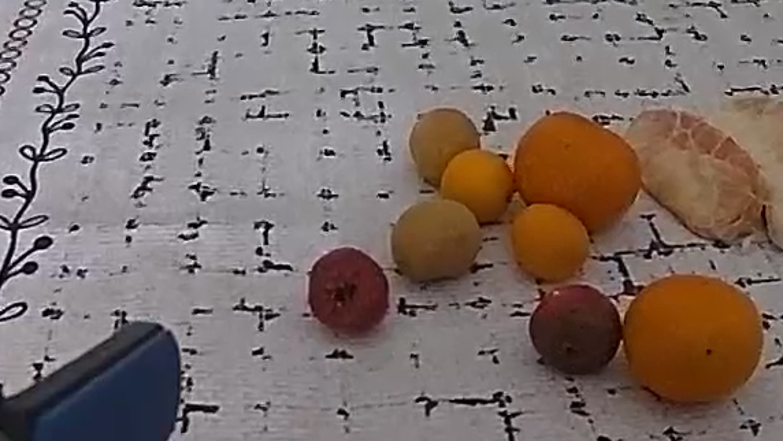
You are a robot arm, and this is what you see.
Query: Turning the picture a quarter turn clockwise, is the dark red fruit at (x=572, y=322) then above or below the small red fruit at (x=352, y=291)?
Result: below
Query: If the photo were rotated 360 degrees, which side would the dark red fruit at (x=572, y=322) end up on, left or right?
Result: right
